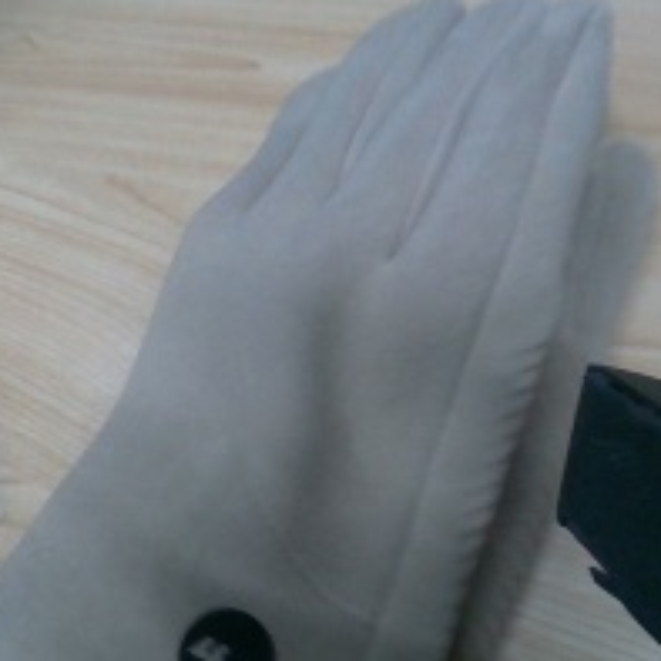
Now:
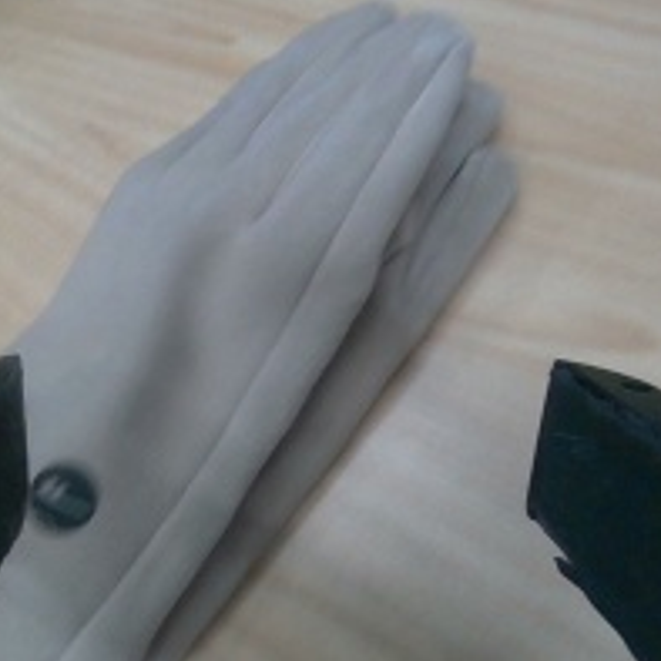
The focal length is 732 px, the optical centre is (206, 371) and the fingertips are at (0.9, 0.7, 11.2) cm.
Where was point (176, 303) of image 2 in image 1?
[311, 369]
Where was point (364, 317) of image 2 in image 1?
[548, 355]
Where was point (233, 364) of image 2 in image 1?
[401, 438]
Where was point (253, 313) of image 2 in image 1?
[417, 368]
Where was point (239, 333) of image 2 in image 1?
[399, 399]
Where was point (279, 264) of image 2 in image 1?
[438, 304]
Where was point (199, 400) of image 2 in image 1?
[365, 497]
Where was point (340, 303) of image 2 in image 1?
[525, 342]
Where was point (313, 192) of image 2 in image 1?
[466, 209]
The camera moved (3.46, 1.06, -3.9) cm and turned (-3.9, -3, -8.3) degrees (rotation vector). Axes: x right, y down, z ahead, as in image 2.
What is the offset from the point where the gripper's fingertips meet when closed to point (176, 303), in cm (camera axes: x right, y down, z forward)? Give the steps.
Match in image 1: (311, 369)
Lens distortion: small
With the camera's turn undone = (311, 369) rotated by (3.9, 3, 8.3) degrees = (353, 337)
Shift in x = 353 − 176 = 177 px
Pixels from centre = 353 − 206 = 147 px
Depth = (focal length × move right − pixels from centre × move ahead) ÷ shift = (732 × 3.46 − 147 × (-3.9)) ÷ 177 = (2532.72 − (-573.3)) ÷ 177 = 3106.02 ÷ 177 = 17.5 cm
Right of the camera = (x − centre x) × depth ÷ focal length = (176 − 206) × 17.5 ÷ 732 = -0.7 cm
Down from the camera = (y − centre y) × depth ÷ focal length = (303 − 371) × 17.5 ÷ 732 = -1.6 cm
Offset = (right, down, depth) − fingertips = (-0.7, -1.6, 17.5) − (0.9, 0.7, 11.2) = (-1.6, -2.3, 6.3) cm
Between the fingers? no
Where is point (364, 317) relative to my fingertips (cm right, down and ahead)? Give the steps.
Match in image 1: (548, 355)
Lens distortion: small
With the camera's turn undone = (548, 355) rotated by (3.9, 3, 8.3) degrees = (599, 358)
Shift in x = 599 − 364 = 235 px
Pixels from centre = 599 − 206 = 393 px
Depth = (focal length × move right − pixels from centre × move ahead) ÷ shift = (732 × 3.46 − 393 × (-3.9)) ÷ 235 = (2532.72 − (-1532.7)) ÷ 235 = 4065.42 ÷ 235 = 17.3 cm
Right of the camera = (x − centre x) × depth ÷ focal length = (364 − 206) × 17.3 ÷ 732 = 3.7 cm
Down from the camera = (y − centre y) × depth ÷ focal length = (317 − 371) × 17.3 ÷ 732 = -1.3 cm
Offset = (right, down, depth) − fingertips = (3.7, -1.3, 17.3) − (0.9, 0.7, 11.2) = (2.8, -2.0, 6.1) cm
Between the fingers? no
